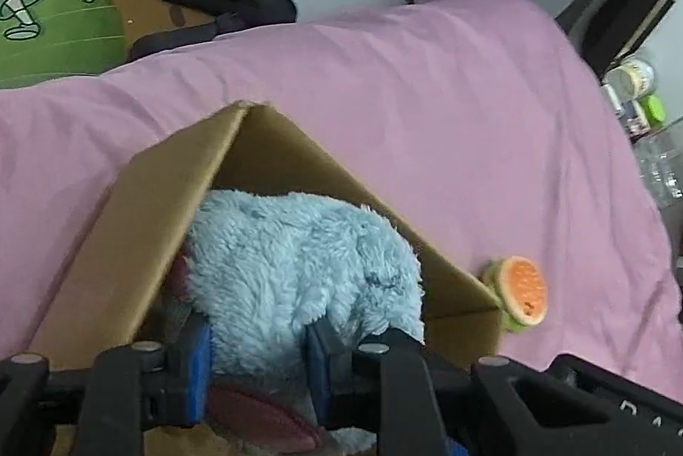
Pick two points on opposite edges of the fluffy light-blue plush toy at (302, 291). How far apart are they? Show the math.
True span ≈ 7.8 cm
Opposite edges: (296, 454), (307, 194)
Span in the image = √((307 − 296)² + (454 − 194)²) = 260 px
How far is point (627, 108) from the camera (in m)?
0.71
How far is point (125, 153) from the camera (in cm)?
23.9
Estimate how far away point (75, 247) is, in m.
0.21
